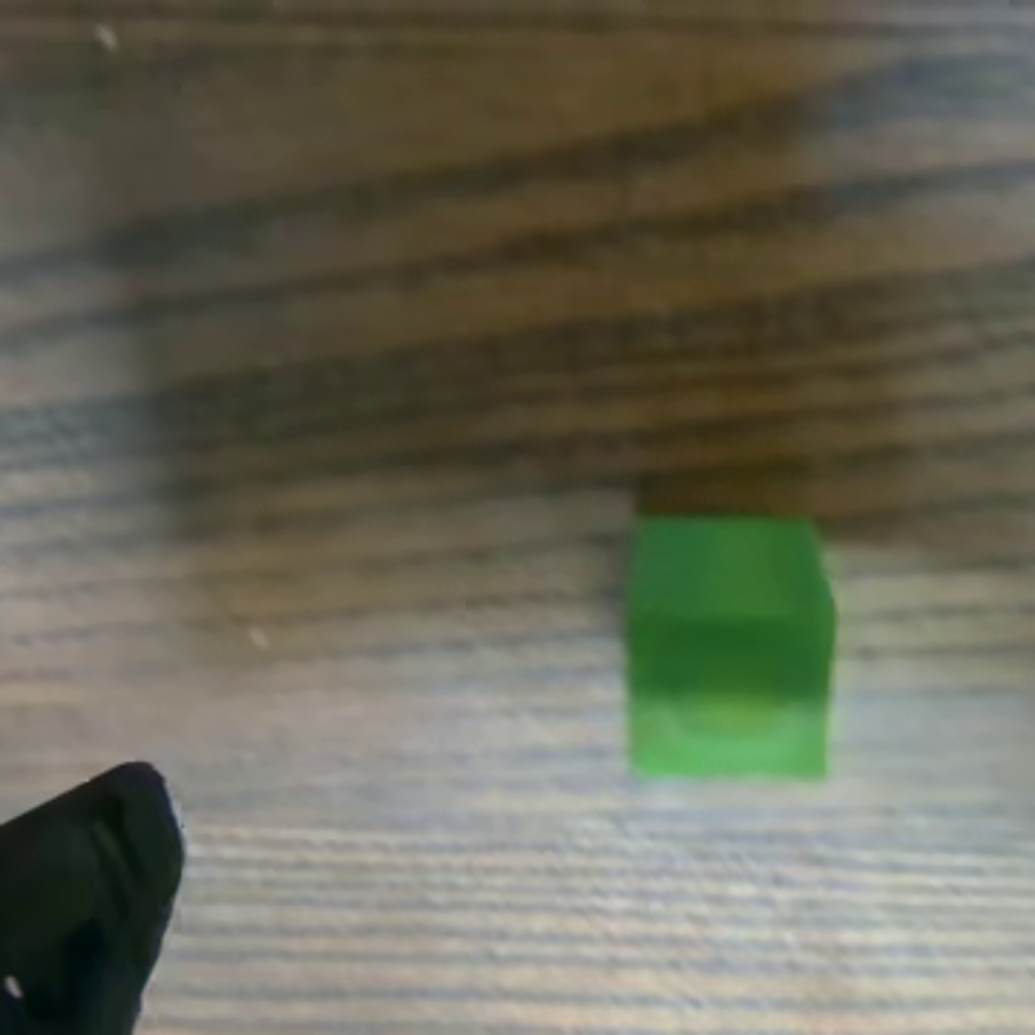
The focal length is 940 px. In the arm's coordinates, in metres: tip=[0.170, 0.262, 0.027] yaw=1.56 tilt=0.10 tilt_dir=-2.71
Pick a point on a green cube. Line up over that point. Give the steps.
Green cube: pixel (728, 573)
Where the gripper would land: (647, 721)
Error right in the picture ~ 0.010 m
Error up in the picture ~ 0.015 m
Picture right, in the arm's axes = (cos(yaw), sin(yaw)) = (cos(1.56), sin(1.56)) = (0.011, 1.000)
Picture up, in the arm's axes = (-sin(yaw), cos(yaw)) = (-1.000, 0.011)
Move = error right * picture right + error up * picture up = 0.010 * (0.011, 1.000) + 0.015 * (-1.000, 0.011) = (-0.015, 0.010) m
New position = tip + move = (0.170, 0.262) + (-0.015, 0.010) = (0.155, 0.272) m
Length of the move = sqrt((-0.015)**2 + 0.010**2) = 0.018 m
Already lined up (within 0.02 m)? 0.018 < 0.02, so yes
